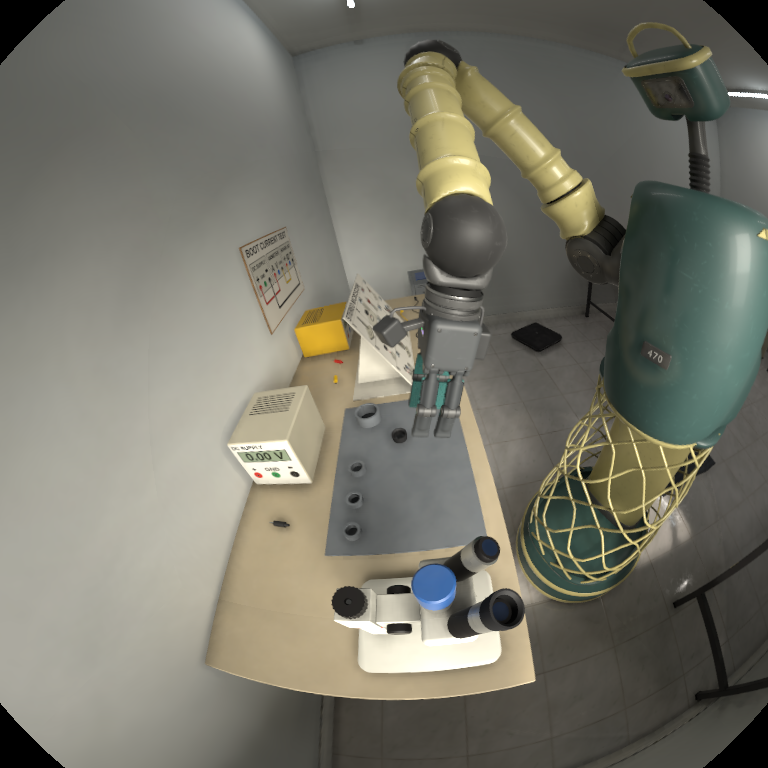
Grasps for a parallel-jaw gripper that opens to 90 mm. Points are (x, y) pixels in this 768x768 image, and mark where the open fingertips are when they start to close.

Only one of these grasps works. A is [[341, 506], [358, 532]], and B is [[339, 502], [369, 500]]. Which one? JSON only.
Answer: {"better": "B", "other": "misses"}

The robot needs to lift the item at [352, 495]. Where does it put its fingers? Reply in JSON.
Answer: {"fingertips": [[342, 508], [367, 495]]}

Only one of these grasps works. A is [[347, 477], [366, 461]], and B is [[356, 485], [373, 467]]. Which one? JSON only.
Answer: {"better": "A", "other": "slips"}

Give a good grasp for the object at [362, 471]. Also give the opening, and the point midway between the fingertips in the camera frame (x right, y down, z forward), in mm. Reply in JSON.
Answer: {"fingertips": [[345, 475], [370, 464]], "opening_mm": 63, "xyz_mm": [-60, 198, 668]}

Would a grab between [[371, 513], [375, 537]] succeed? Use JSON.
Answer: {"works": false, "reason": "misses"}

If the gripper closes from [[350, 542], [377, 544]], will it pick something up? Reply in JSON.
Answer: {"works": false, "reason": "finger_hits_object"}

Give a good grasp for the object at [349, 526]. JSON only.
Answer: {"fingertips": [[339, 540], [366, 524]]}

